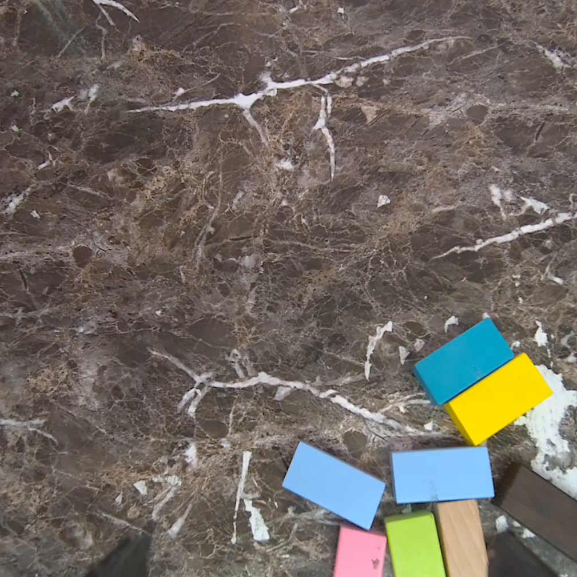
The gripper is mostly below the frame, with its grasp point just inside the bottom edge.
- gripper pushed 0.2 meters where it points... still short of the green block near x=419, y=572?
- No
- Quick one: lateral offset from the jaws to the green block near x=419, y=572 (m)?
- Right by 0.061 meters
